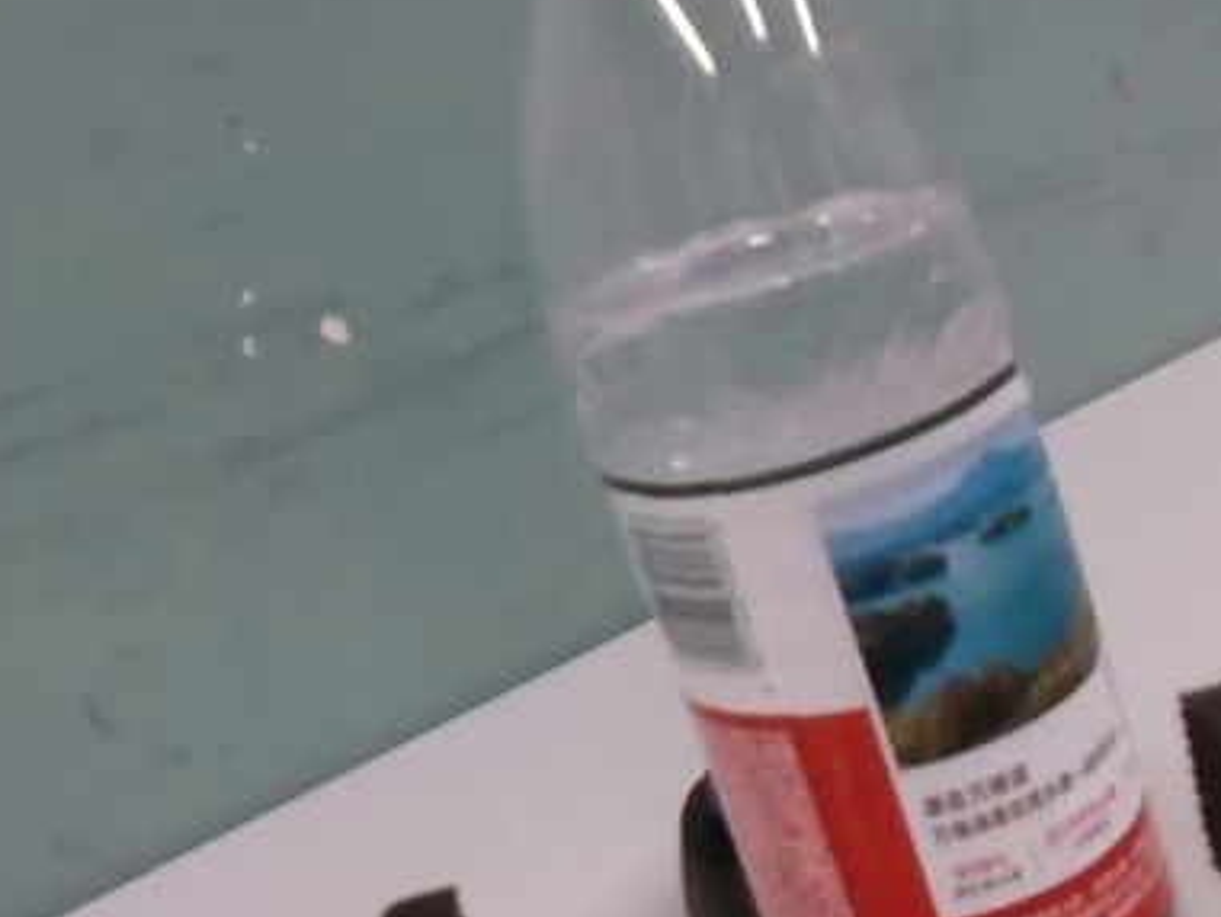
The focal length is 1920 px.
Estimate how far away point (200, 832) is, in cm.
55.8
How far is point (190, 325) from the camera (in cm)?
54.3
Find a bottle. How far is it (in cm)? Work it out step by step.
Pixel: (805, 402)
Endpoints: (589, 446), (1008, 315)
Size in pixels = sqrt((1008 - 589)**2 + (446 - 315)**2) = 439 px
True size ~ 6.2 cm
Depth = focal length * true size / size in pixels = 1920 * 6.2 / 439 = 27.1 cm
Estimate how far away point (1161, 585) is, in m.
0.512
